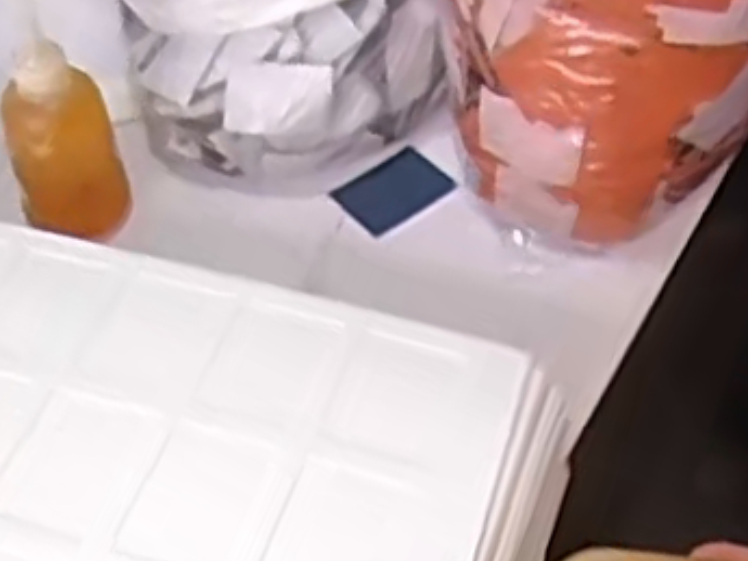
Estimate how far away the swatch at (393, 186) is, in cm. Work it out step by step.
Edge pixels: (351, 217), (437, 166)
Physical size ≈ 6.2 cm
Size in the image = √((437 - 351)² + (217 - 166)²) = 100 px
Focal length ≈ 1260 px
Depth = focal length · physical size / size in the image = 1260 · 6.2 / 100 = 78.1 cm
